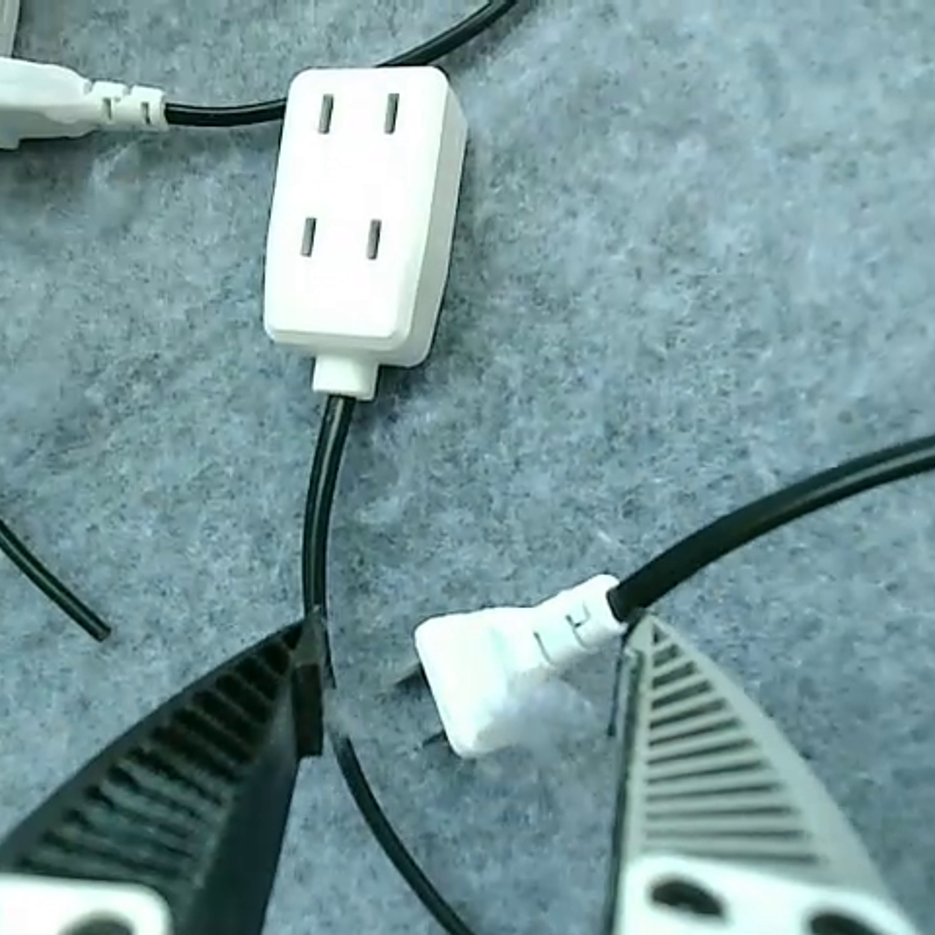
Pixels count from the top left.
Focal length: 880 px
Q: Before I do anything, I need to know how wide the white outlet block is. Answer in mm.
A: 36 mm
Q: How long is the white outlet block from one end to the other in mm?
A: 62 mm
